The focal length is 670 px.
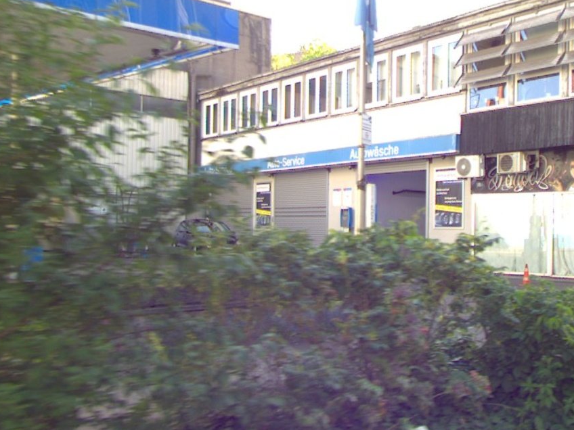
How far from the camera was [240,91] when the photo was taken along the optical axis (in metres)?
28.3

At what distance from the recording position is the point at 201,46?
8.42ft

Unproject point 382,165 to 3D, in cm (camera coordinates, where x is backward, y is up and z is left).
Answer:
(-2213, 155, -320)

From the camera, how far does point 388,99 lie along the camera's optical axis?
21344 mm

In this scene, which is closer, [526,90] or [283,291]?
[283,291]

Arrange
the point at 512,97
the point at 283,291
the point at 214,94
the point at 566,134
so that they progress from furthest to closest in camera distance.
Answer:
the point at 214,94 → the point at 512,97 → the point at 566,134 → the point at 283,291

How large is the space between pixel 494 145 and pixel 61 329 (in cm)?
1414

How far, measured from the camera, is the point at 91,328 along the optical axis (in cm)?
682

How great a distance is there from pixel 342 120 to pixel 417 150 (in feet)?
12.8

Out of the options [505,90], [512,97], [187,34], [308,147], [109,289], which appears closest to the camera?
[187,34]

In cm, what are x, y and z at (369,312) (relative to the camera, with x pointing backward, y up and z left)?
(-484, -68, -61)

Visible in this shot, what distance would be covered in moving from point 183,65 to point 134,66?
200 millimetres

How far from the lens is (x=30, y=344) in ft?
21.2

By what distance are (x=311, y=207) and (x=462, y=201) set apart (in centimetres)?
696

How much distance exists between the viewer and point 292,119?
25.2m

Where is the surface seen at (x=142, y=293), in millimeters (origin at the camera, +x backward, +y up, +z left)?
(-3135, -348, 663)

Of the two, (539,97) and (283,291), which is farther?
(539,97)

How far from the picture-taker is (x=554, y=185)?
57.9 feet

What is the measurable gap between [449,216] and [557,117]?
4508mm

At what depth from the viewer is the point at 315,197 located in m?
24.9

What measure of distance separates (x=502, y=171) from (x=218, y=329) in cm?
1252

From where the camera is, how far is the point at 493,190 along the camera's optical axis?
18771mm

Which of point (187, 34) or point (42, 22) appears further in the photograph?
point (42, 22)
